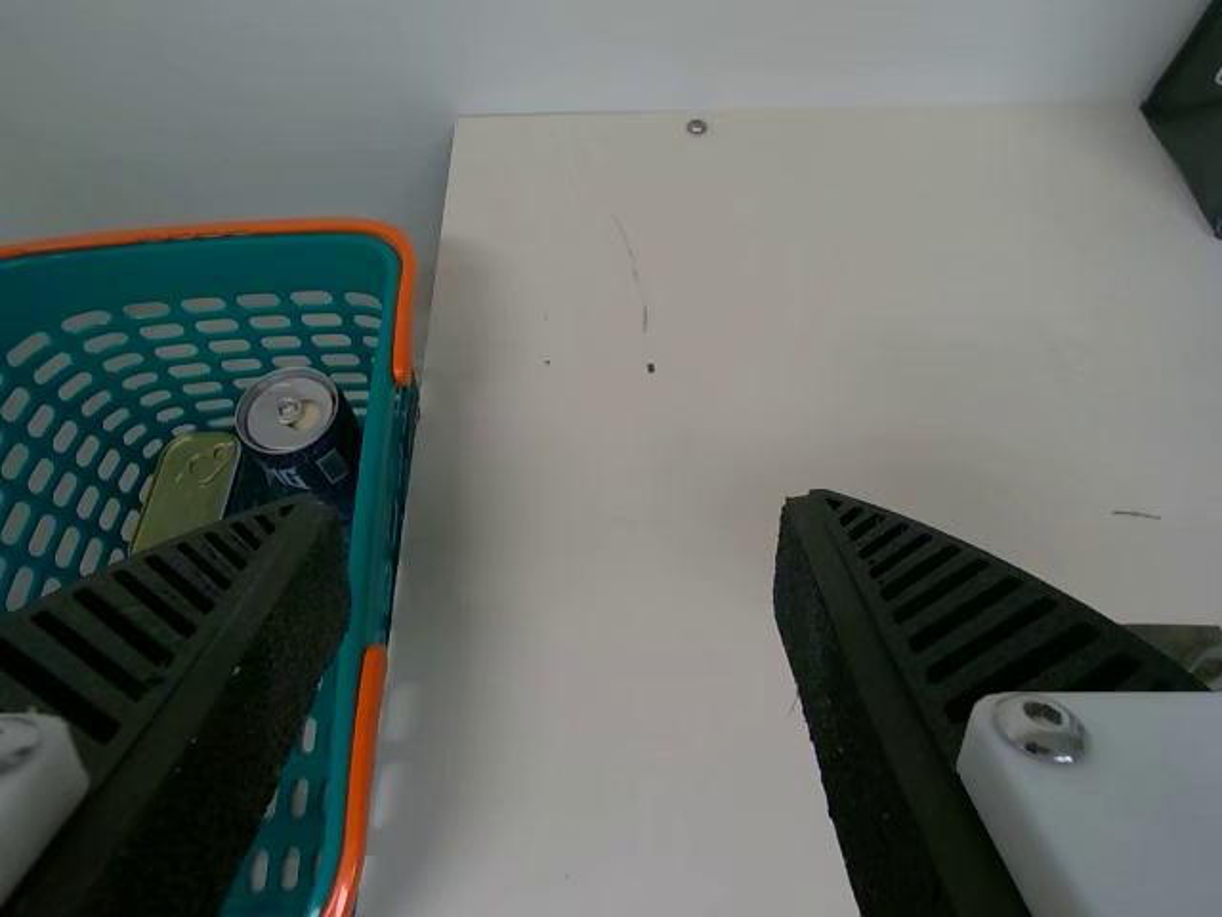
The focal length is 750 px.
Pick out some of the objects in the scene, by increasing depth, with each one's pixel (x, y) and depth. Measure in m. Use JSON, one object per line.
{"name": "dark blue soda can", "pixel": [300, 428], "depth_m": 0.390}
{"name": "teal plastic basket", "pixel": [117, 346], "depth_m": 0.471}
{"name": "gold tin can", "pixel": [193, 478], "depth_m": 0.498}

